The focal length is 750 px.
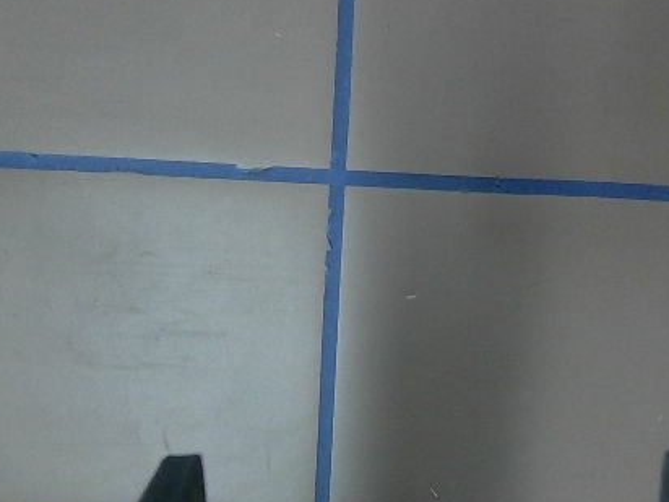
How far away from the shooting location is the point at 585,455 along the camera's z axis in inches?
18.76

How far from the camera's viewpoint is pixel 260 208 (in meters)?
0.47

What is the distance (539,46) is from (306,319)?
221mm

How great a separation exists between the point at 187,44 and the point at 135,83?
0.04m

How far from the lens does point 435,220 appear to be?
469mm

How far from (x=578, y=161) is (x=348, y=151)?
14.3cm

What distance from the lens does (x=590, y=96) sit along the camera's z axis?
0.46m

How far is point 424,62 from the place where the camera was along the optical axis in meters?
0.46

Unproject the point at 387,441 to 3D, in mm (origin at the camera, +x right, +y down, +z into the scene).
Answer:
(34, 123, 481)

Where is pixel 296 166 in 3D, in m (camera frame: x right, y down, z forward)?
(-0.023, -0.052, 0.468)

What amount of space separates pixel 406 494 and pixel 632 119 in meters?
0.28

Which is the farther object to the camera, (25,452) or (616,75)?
(25,452)

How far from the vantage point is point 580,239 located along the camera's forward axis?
18.42 inches

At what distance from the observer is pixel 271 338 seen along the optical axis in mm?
479

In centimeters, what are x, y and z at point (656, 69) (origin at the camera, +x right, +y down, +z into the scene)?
(19.7, -11.1, 45.9)

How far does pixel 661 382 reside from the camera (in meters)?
0.47

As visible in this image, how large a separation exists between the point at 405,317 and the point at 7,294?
0.25 metres

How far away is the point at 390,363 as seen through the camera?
0.48 m

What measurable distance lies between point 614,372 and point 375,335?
0.15 metres
